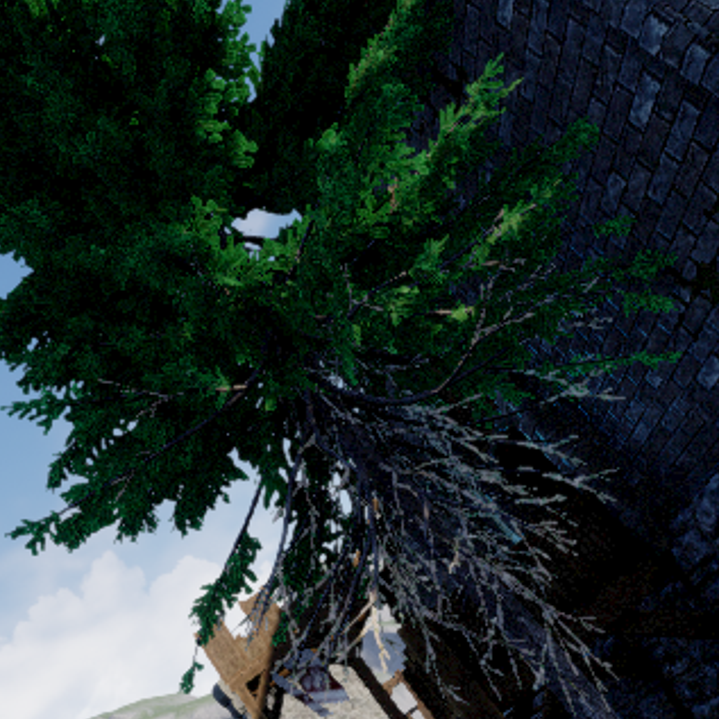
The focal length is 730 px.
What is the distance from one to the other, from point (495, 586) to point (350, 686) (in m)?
54.9

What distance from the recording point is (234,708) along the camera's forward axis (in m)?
53.1

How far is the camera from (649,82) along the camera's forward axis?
5.73 m

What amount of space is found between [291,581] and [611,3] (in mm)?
5369

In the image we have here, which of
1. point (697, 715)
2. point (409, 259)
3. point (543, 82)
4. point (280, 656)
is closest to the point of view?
point (409, 259)

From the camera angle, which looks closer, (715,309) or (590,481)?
(715,309)

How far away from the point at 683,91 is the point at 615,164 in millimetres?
930

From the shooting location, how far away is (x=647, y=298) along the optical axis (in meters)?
4.58

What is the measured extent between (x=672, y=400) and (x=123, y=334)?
5275mm

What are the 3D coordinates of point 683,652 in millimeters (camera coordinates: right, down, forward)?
(4302, 3904, 9102)

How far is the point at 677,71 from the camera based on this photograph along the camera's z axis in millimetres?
5459

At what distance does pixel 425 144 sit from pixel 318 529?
15.1 feet

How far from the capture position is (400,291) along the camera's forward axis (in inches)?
153

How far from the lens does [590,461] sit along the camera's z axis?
8.70 metres

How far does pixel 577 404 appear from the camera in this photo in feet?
28.9

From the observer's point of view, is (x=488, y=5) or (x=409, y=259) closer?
(x=409, y=259)

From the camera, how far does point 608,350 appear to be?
7.73 meters

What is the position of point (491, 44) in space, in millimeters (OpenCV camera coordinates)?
(1137, -2623, 7008)

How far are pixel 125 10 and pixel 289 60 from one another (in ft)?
6.84

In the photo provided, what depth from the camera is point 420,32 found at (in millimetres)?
6553

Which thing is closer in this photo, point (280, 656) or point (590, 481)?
point (590, 481)

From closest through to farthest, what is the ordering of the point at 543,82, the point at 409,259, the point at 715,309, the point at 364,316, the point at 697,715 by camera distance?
the point at 364,316
the point at 409,259
the point at 715,309
the point at 543,82
the point at 697,715

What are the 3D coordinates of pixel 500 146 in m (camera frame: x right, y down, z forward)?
(1.36, -1.95, 7.62)
